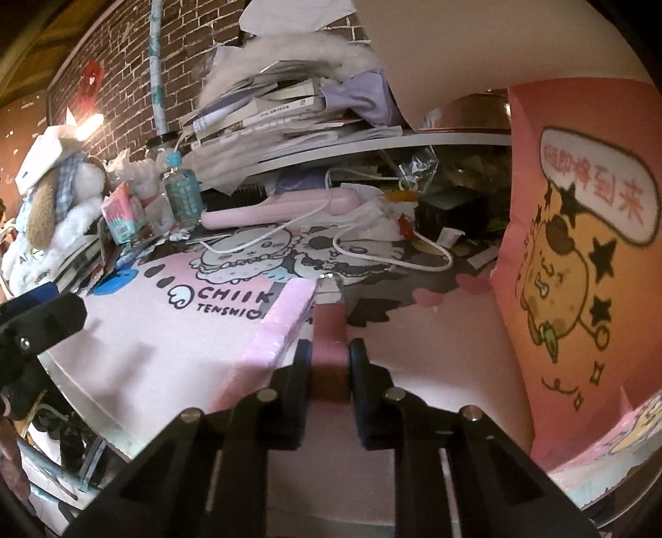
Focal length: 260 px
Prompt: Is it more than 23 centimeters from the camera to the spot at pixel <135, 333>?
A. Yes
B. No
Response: B

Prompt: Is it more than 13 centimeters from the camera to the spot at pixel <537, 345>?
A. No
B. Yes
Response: A

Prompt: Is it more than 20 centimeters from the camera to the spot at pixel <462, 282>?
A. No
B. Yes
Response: A

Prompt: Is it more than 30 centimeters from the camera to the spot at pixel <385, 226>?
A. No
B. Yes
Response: A

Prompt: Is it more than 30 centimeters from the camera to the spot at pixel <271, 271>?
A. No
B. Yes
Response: A

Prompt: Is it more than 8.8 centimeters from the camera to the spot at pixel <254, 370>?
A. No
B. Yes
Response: B

